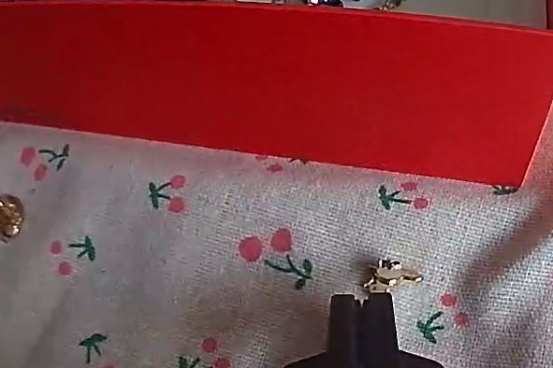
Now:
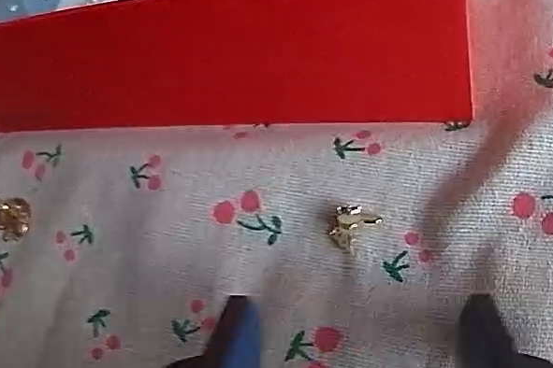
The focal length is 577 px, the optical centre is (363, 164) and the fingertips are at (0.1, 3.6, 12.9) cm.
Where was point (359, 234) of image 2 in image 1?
[396, 289]
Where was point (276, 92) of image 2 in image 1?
[326, 128]
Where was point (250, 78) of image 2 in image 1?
[306, 110]
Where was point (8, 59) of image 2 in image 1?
[31, 41]
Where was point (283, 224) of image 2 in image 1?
[314, 270]
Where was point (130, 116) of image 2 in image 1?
[154, 128]
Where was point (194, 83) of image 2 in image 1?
[242, 105]
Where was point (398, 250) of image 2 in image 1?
[433, 310]
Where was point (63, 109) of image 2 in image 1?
[78, 108]
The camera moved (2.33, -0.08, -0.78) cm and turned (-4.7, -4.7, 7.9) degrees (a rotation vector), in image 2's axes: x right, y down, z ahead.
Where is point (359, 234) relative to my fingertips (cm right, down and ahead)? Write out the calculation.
In image 1: (396, 289)
Lens distortion: small
Without the rotation = (396, 289) rotated by (4.7, 4.7, -7.9) degrees = (457, 232)
Parallax in x = 457 - 359 = 98 px
Pixels from centre = 457 - 363 = 94 px
Depth = (focal length · move right - pixels from centre · move ahead) / parallax = (577 · 2.33 - 94 · (-0.78)) / 98 = (1344.41 - (-73.32)) / 98 = 1417.73 / 98 = 14.5 cm
Right of the camera = (x - centre x) · depth / focal length = (359 - 363) · 14.5 / 577 = -0.1 cm
Down from the camera = (y - centre y) · depth / focal length = (234 - 164) · 14.5 / 577 = 1.8 cm
From the fingertips = (right, down, depth) - fingertips = (-0.1, 1.8, 14.5) - (0.1, 3.6, 12.9) = (-0.2, -1.8, 1.6) cm
Between the fingers? no
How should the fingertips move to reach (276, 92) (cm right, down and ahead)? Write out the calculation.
In image 1: (326, 128)
Lens distortion: small
Without the rotation = (326, 128) rotated by (4.7, 4.7, -7.9) degrees = (365, 83)
Parallax in x = 365 - 276 = 89 px
Pixels from centre = 365 - 363 = 2 px
Depth = (focal length · move right - pixels from centre · move ahead) / parallax = (577 · 2.33 - 2 · (-0.78)) / 89 = (1344.41 - (-1.56)) / 89 = 1345.97 / 89 = 15.1 cm
Right of the camera = (x - centre x) · depth / focal length = (276 - 363) · 15.1 / 577 = -2.3 cm
Down from the camera = (y - centre y) · depth / focal length = (92 - 164) · 15.1 / 577 = -1.9 cm
From the fingertips = (right, down, depth) - fingertips = (-2.3, -1.9, 15.1) - (0.1, 3.6, 12.9) = (-2.4, -5.5, 2.2) cm
Between the fingers? no
